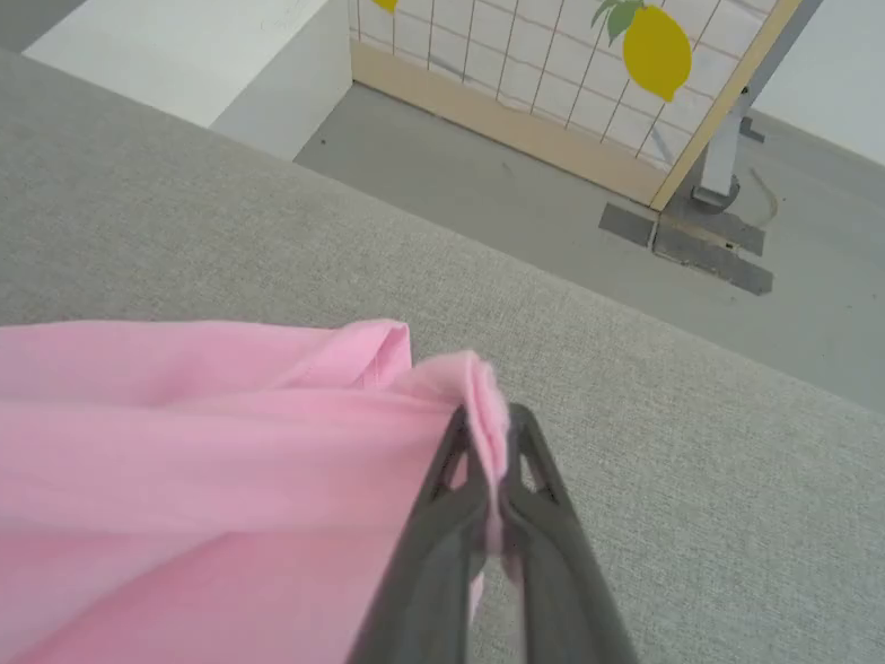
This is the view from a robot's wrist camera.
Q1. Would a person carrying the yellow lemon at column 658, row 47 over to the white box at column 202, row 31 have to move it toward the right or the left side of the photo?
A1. left

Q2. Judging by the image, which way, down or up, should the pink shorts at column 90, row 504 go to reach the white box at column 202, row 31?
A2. up

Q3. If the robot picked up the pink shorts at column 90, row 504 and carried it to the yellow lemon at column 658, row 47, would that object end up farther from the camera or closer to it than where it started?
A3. farther

